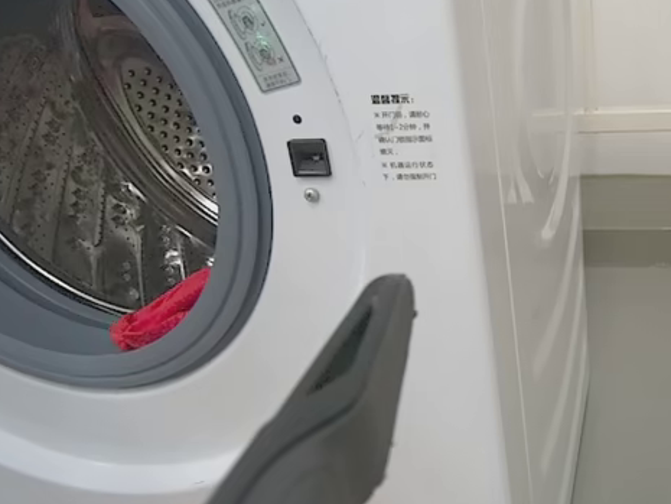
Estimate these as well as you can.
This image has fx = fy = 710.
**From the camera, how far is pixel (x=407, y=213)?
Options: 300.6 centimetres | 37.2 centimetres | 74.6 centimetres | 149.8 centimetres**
37.2 centimetres

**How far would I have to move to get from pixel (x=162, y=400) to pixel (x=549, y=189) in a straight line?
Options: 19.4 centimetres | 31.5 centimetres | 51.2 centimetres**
31.5 centimetres

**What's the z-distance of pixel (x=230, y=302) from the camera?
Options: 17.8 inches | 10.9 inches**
17.8 inches

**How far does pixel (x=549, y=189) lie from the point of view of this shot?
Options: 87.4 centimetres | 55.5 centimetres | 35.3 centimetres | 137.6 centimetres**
55.5 centimetres

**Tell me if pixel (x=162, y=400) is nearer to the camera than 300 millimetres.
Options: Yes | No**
No

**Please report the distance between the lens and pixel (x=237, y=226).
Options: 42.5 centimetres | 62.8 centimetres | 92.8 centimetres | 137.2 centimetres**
42.5 centimetres

